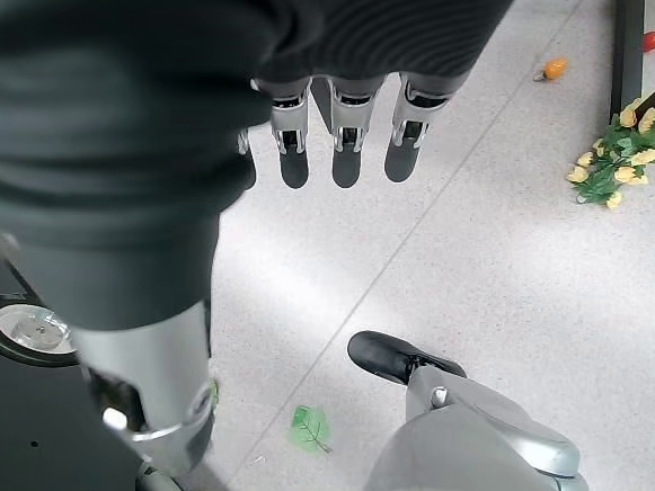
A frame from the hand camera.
What's the camera depth reading for the surface at [346, 130] (millimeters)? Just the number. 171
the surface at [460, 396] or the surface at [541, 298] nearer to camera surface at [460, 396]
What's the distance from my viewpoint to the surface at [151, 292] (millimeters)? Just the number. 65
whether the surface at [503, 484] is farther from the viewer than the surface at [202, 479]
(Y/N) N
Estimate how far the surface at [503, 484] lies from the surface at [151, 292] in the physical scene. Report lengths in millimeters. Just the number. 189
